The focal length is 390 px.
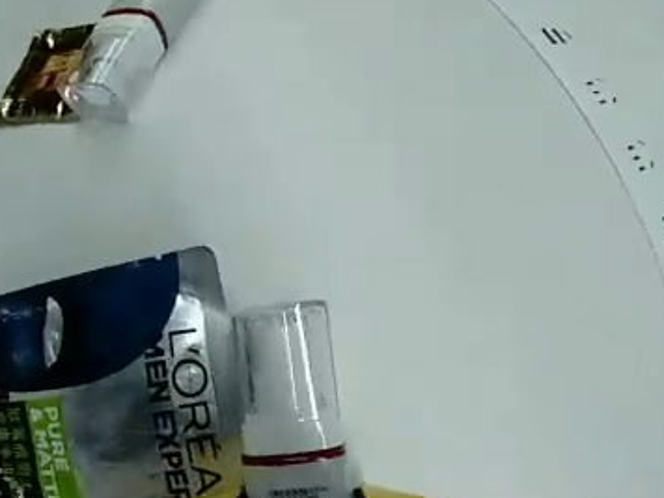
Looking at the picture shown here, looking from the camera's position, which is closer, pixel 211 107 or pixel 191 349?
pixel 191 349

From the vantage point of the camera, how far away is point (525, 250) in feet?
0.464

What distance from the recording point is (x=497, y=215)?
144mm

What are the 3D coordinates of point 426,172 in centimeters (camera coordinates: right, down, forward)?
(3.6, -3.0, 14.5)

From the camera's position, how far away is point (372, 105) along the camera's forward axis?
0.152 m

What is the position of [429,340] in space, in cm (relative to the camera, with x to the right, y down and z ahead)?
(3.3, 3.0, 12.8)

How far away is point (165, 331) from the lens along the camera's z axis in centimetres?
11.7

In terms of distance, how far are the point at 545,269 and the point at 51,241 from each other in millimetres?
192

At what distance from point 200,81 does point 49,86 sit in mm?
80

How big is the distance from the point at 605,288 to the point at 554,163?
5.8cm

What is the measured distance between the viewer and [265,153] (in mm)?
141

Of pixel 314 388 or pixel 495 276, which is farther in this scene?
pixel 495 276

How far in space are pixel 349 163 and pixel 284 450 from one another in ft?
0.327

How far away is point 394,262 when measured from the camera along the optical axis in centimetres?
13.4

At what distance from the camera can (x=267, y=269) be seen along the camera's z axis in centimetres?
12.9

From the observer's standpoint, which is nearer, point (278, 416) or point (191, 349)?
point (278, 416)

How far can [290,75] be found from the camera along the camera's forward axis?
0.501 ft
